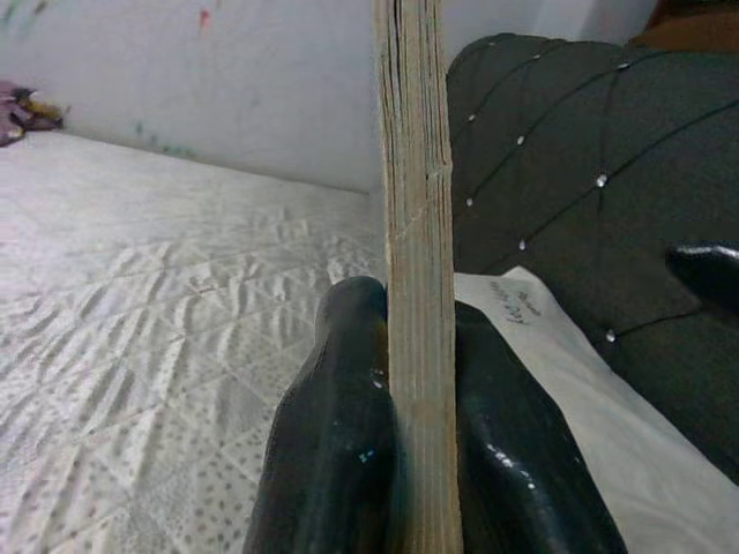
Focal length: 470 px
Operator: Please compare the point at (546, 297) and the point at (179, 480) and say which is nearer to the camera.
Robot: The point at (179, 480) sits closer.
Operator: does the point at (128, 330) sit closer to the lens than the point at (40, 172) does
Robot: Yes.
Operator: how far away is the point at (285, 352) from the camera in this shot
In centimetres, please.
Robot: It's roughly 74.4 centimeters from the lens.
Operator: Compute the depth of the point at (550, 79) in camera coordinates. In centimetres, please.
Robot: The depth is 93.5 centimeters.
Operator: Taking depth into account, what's the distance between the point at (379, 373) and the point at (285, 352)? In centimetres, please.
Robot: That's roughly 70.1 centimeters.
Operator: I want to know how far the point at (379, 373) is from the camera. In centimetres, please.
Robot: The camera is 6.6 centimeters from the point at (379, 373).
